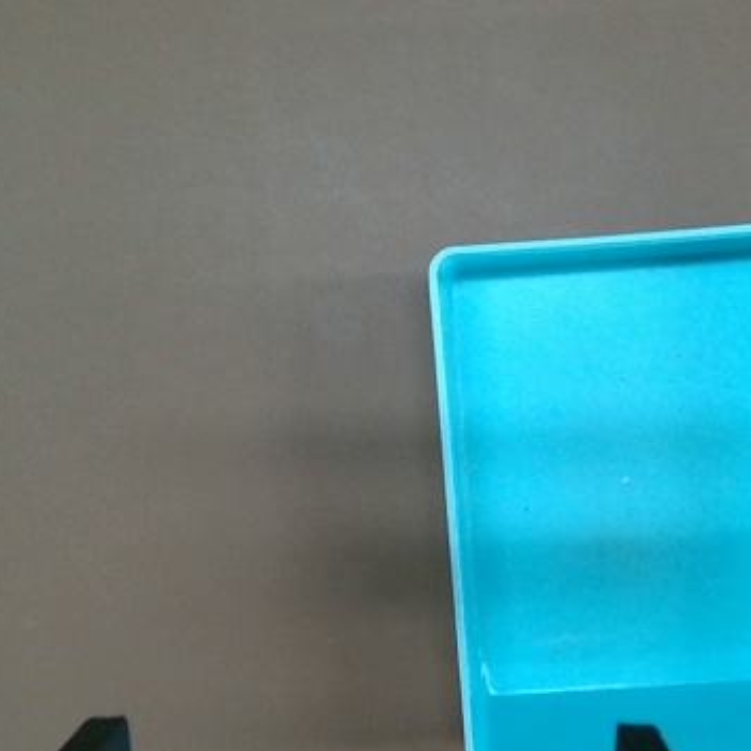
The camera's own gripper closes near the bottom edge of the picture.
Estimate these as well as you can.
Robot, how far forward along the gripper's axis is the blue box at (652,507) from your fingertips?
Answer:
395 mm.
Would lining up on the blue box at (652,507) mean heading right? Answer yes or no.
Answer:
Yes.
